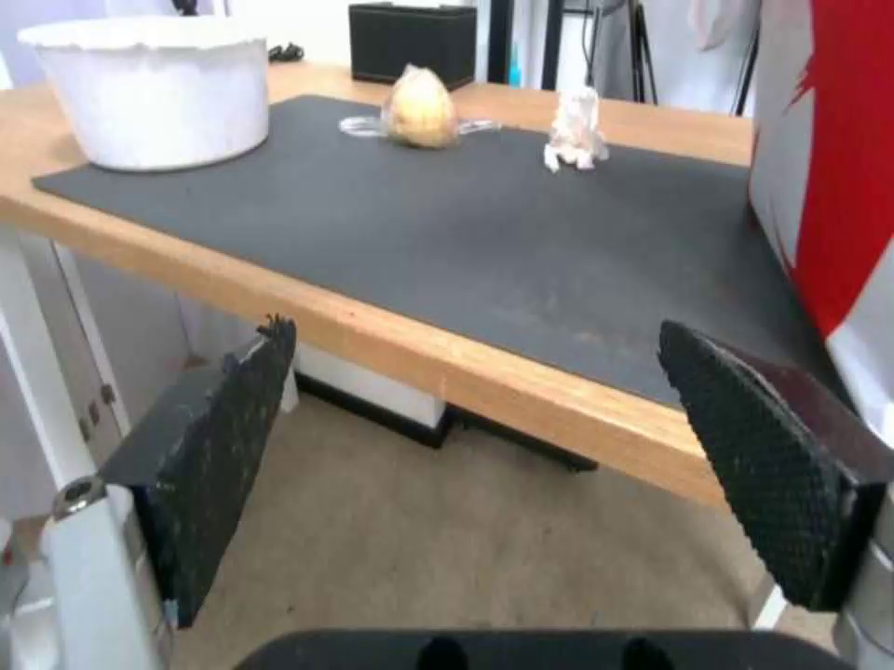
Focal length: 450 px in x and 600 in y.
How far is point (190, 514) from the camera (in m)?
0.08
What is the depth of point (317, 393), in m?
1.48
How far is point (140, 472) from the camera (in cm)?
7.3
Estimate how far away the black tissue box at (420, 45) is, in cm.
80.6
